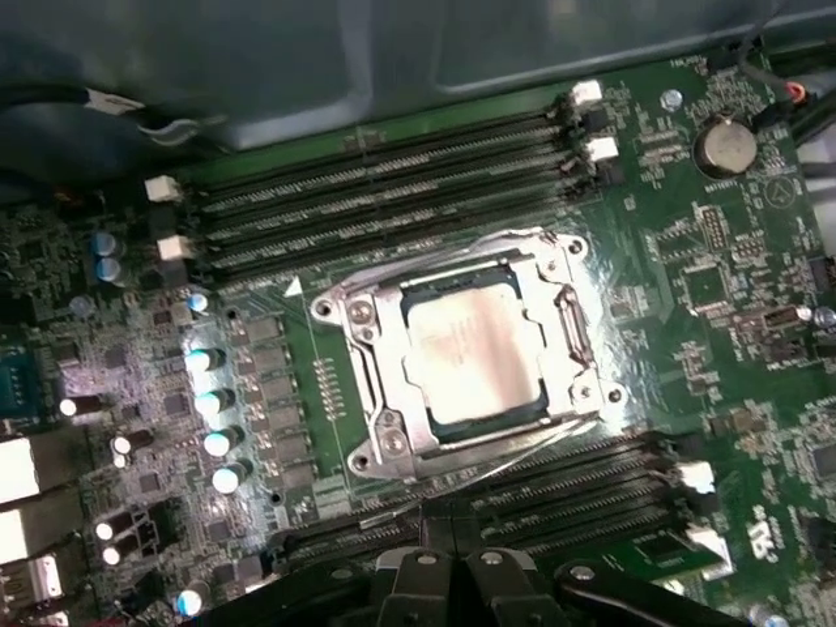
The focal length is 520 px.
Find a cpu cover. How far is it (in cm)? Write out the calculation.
Location: (388, 393)
Edges: (356, 383), (588, 319)
Apparent size = √((588 - 356)² + (383 - 319)²) = 241 px
True size ≈ 8.5 cm
Distance from the camera = focal length · true size / apparent size = 520 · 8.5 / 241 = 18.3 cm
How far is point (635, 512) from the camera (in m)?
0.181
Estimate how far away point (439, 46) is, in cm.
15.6
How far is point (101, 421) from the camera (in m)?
0.178
